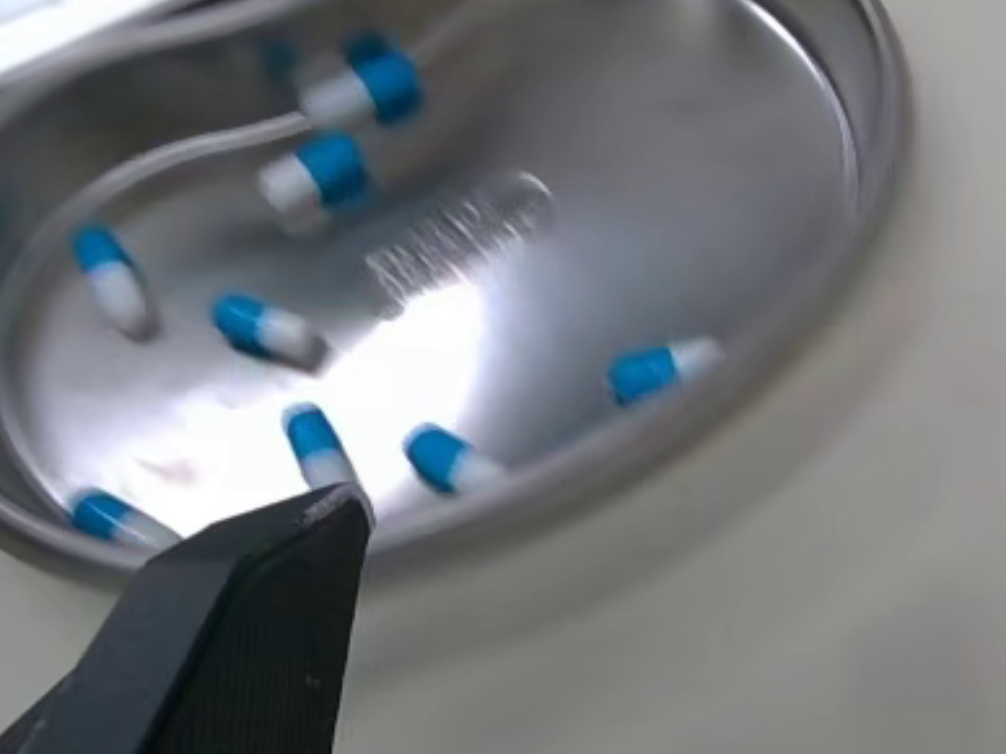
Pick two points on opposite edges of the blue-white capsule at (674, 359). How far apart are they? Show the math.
Physical span ≈ 1.9 cm
Edge pixels: (610, 387), (714, 343)
Apparent span = sqrt((714 - 610)^2 + (387 - 343)^2) = 113 px
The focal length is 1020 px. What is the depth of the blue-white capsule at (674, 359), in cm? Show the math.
Depth = focal length * physical span / apparent span = 1020 * 1.9 / 113 = 17.2 cm
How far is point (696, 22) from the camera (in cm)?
20.4
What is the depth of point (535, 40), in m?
0.20
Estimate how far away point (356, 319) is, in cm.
18.1
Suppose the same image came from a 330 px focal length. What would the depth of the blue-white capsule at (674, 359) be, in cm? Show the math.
Depth = focal length * physical span / apparent span = 330 * 1.9 / 113 = 5.5 cm
